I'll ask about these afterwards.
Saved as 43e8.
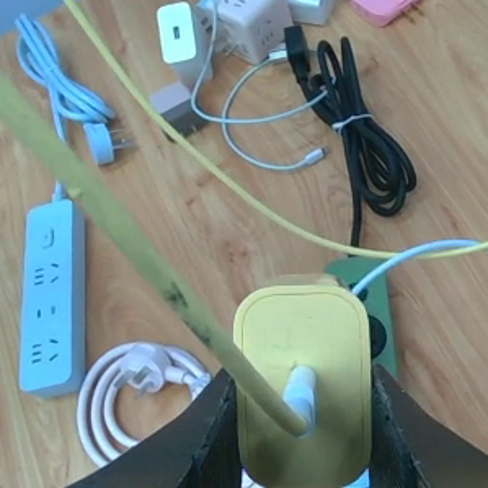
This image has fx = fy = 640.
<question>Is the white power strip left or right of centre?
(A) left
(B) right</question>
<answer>(A)</answer>
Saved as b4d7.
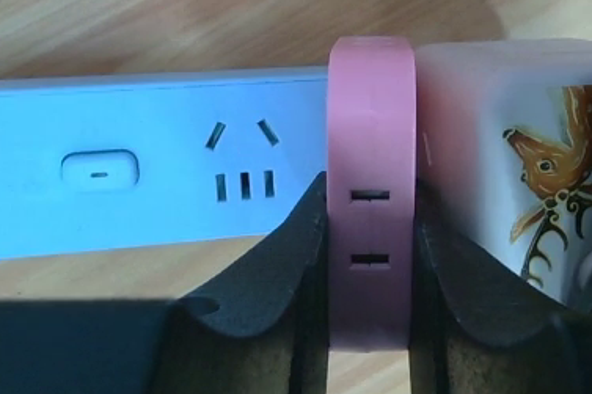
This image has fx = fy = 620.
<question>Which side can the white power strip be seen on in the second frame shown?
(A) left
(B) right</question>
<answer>(A)</answer>
